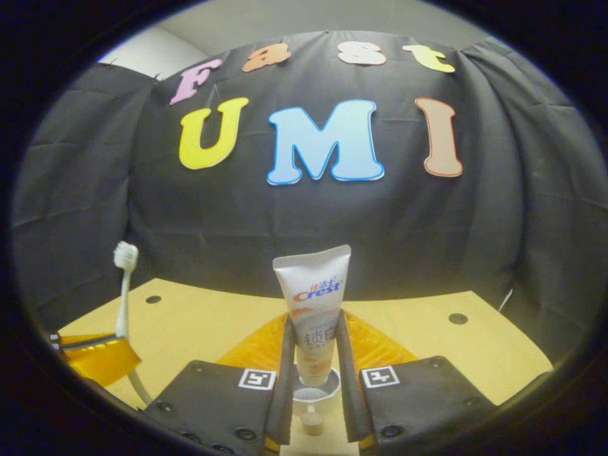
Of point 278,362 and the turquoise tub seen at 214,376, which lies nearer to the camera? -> No turquoise tub in this image.
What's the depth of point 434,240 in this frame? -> Around 20.7 inches.
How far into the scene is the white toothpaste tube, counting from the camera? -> Around 4.4 inches.
